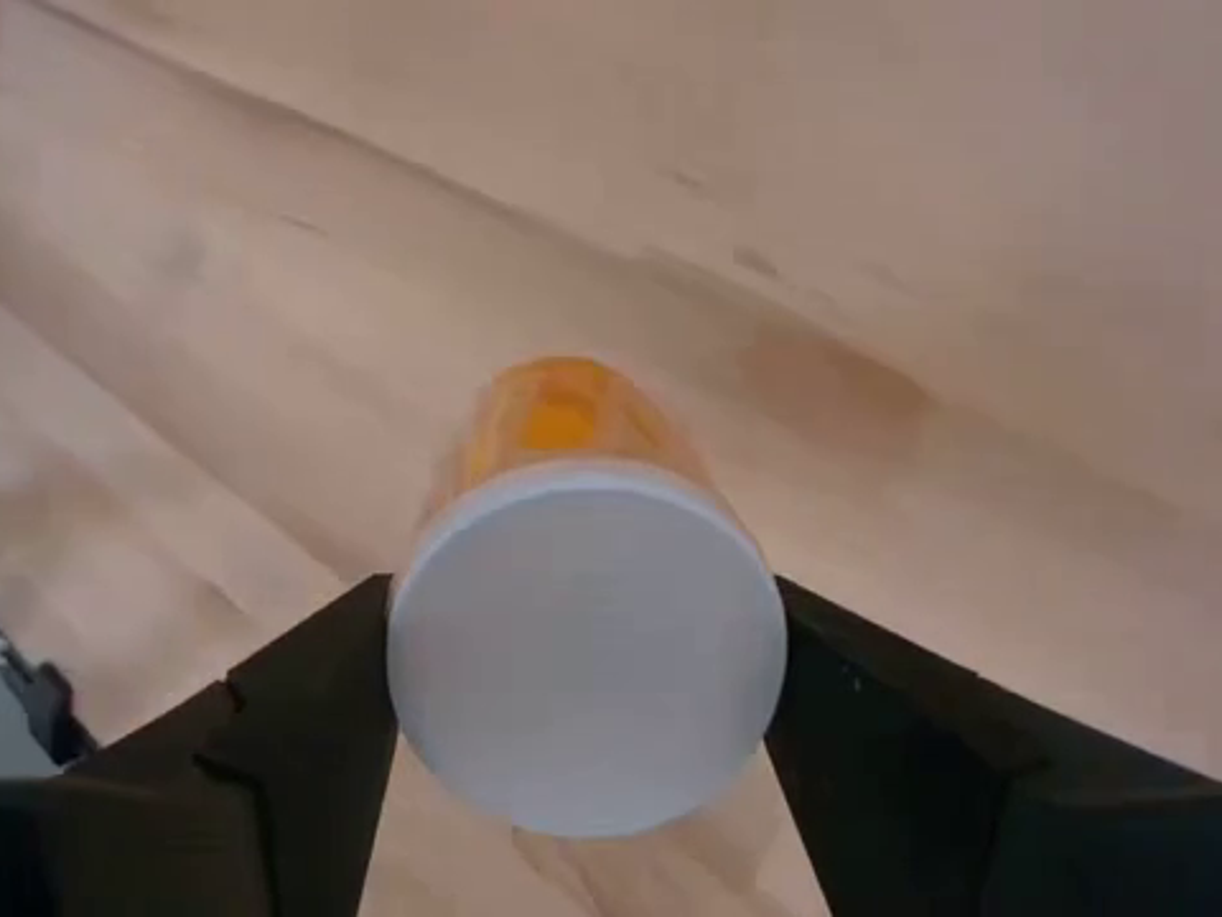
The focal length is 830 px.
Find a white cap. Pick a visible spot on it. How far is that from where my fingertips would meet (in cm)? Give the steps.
Where the fingertips would meet: pixel (586, 604), depth ≈ 10.9 cm
White cap: pixel (589, 638), depth ≈ 8.8 cm
Ahead = object depth − fingertip depth = 8.8 − 10.9 = -2.1 cm
Right of the fingertips ≈ -0.2 cm
Down from the fingertips ≈ 0.0 cm
Distance = √(ahead² + right² + down²) = √((-2.1)² + (-0.2)² + 0.0²) = 2.1 cm
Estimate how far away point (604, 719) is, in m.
0.091
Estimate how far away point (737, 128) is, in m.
0.181
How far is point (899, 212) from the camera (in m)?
0.166
